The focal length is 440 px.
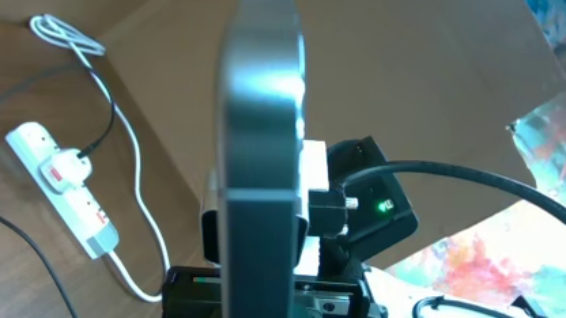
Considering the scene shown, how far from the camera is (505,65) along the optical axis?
0.882 meters

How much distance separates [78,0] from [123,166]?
0.307 m

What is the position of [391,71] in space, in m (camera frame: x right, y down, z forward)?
(0.215, -0.175, 0.903)

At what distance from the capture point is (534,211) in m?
2.351

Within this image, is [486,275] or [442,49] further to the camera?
[486,275]

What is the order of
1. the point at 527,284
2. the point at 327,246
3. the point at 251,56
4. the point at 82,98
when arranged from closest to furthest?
the point at 251,56 < the point at 327,246 < the point at 82,98 < the point at 527,284

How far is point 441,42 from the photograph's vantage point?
88.5cm

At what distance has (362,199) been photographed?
0.265 meters

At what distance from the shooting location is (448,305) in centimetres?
35.9

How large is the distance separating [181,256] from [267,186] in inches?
31.49

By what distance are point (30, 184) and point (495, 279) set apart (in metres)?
2.453

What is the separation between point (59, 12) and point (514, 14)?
33.24 inches

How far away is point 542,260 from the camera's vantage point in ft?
7.790

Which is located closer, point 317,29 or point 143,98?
point 317,29

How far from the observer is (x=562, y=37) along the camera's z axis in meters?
2.216

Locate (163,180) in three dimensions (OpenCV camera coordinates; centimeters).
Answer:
(-25.1, 4.5, 91.3)

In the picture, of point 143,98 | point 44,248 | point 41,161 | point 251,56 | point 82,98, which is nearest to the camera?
point 251,56

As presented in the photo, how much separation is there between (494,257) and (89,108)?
227.9 cm

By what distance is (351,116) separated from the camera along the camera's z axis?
926 mm

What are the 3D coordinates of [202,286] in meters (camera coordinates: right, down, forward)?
(-0.038, 0.059, 0.202)

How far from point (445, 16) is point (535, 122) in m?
1.704

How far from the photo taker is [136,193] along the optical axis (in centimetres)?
77.4
